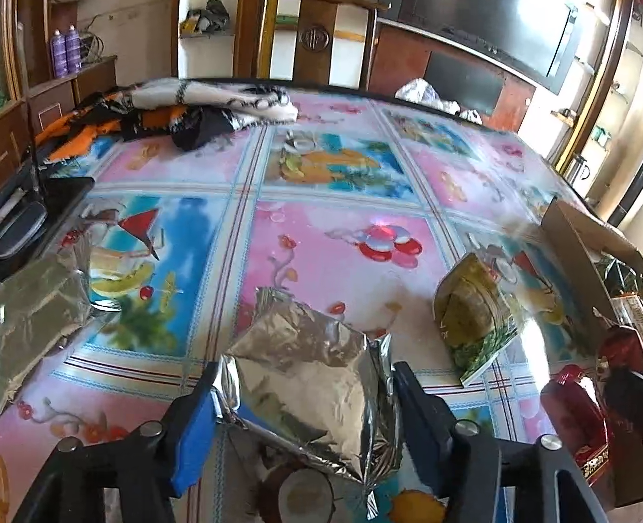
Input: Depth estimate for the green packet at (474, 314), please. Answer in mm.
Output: approximately 139 mm
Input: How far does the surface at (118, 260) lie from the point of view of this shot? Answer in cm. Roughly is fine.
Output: approximately 16 cm
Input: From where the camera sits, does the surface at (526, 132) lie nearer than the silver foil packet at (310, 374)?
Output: no
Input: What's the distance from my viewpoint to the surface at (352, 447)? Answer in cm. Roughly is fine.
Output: approximately 9 cm
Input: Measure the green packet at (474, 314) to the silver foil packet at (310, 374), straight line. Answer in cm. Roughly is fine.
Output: approximately 9 cm
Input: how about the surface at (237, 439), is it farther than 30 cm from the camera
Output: no
